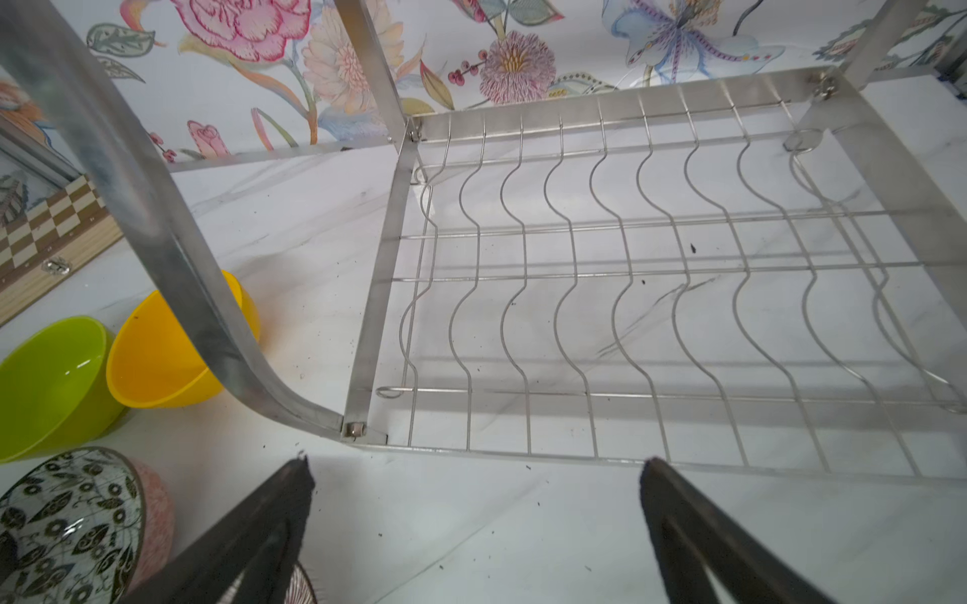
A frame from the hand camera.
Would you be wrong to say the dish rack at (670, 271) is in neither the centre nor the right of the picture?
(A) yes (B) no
A
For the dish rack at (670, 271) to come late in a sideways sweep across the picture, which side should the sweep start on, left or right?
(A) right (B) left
B
